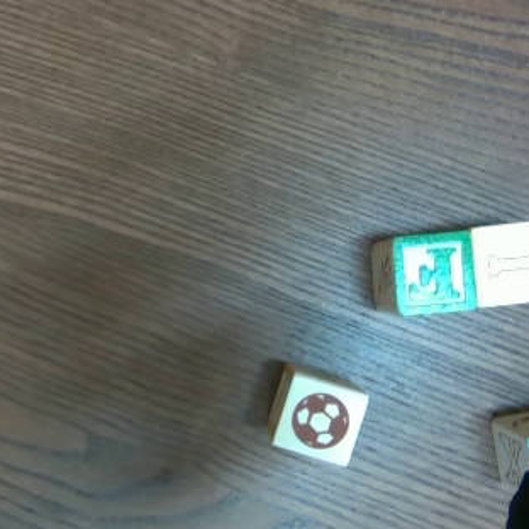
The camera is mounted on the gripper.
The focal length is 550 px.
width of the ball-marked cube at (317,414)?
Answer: 3.3 cm
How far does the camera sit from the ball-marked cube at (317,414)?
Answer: 21.1 cm
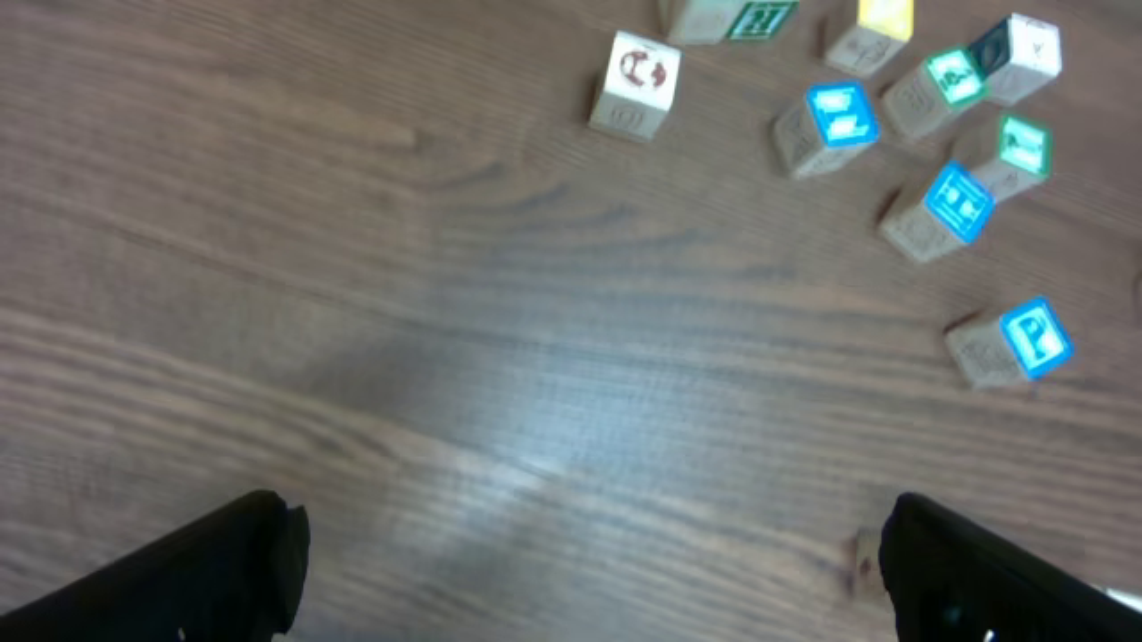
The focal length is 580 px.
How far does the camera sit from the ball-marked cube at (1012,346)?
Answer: 25.8 cm
